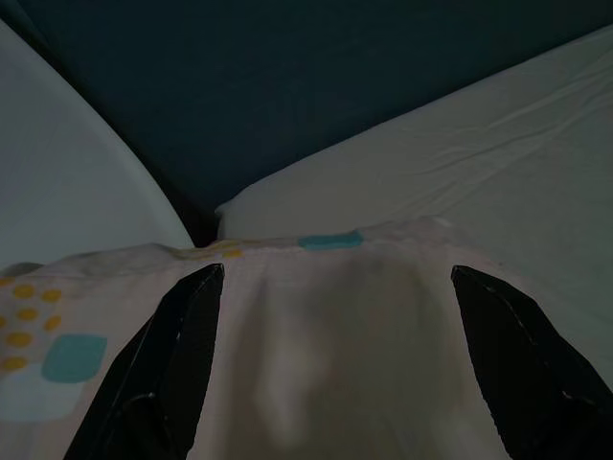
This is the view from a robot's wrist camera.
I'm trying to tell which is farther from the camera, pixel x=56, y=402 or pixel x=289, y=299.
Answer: Pixel x=289, y=299
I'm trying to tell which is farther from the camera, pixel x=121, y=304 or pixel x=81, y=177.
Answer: Pixel x=81, y=177
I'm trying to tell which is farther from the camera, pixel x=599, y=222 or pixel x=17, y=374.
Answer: Pixel x=599, y=222
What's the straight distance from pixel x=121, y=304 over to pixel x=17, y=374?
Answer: 45 mm
